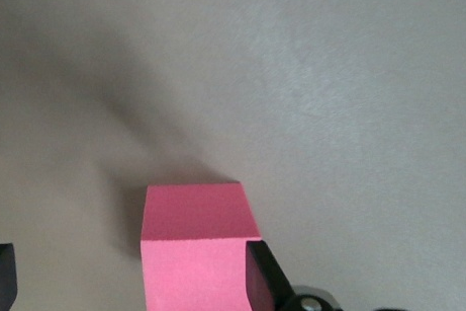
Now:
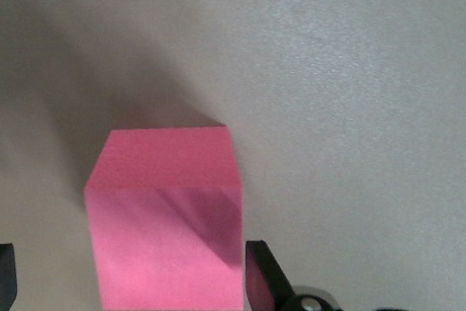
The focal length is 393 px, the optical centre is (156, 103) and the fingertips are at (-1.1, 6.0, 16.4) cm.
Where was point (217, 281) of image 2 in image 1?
out of view
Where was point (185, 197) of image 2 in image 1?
[215, 245]
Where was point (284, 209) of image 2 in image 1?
[286, 248]
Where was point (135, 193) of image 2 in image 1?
[179, 244]
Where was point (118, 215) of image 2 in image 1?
[164, 261]
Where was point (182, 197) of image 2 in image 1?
[213, 245]
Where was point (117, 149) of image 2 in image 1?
[157, 204]
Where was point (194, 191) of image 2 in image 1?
[221, 241]
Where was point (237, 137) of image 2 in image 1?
[248, 191]
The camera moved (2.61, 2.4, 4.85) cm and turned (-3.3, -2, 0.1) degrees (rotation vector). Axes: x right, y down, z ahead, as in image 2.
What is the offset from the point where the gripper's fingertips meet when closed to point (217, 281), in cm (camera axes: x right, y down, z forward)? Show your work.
Match in image 1: out of view, so can't triangulate
Depth ≈ 15.6 cm
Right of the camera = (x − centre x) × depth / focal length = (217 − 156) × 15.6 / 393 = 2.4 cm
Down from the camera = (y − centre y) × depth / focal length = (281 − 103) × 15.6 / 393 = 7.1 cm
From the fingertips = (right, down, depth) − fingertips = (2.4, 7.1, 15.6) − (-1.1, 6.0, 16.4) = (3.5, 1.1, -0.8) cm
Between the fingers? maybe
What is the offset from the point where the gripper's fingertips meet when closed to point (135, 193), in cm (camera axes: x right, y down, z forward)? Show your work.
Match in image 1: (179, 244)
Lens distortion: small
Without the rotation = (179, 244) rotated by (3.3, 2, -0.1) degrees = (192, 219)
Parallax in x = 192 − 135 = 57 px
Pixels from centre = 192 − 156 = 36 px
Depth = (focal length × move right − pixels from centre × move ahead) / parallax = (393 × 2.61 − 36 × 4.85) / 57 = (1025.73 − 174.6) / 57 = 851.13 / 57 = 14.9 cm
Right of the camera = (x − centre x) × depth / focal length = (135 − 156) × 14.9 / 393 = -0.8 cm
Down from the camera = (y − centre y) × depth / focal length = (193 − 103) × 14.9 / 393 = 3.4 cm
From the fingertips = (right, down, depth) − fingertips = (-0.8, 3.4, 14.9) − (-1.1, 6.0, 16.4) = (0.3, -2.6, -1.5) cm
Between the fingers? no
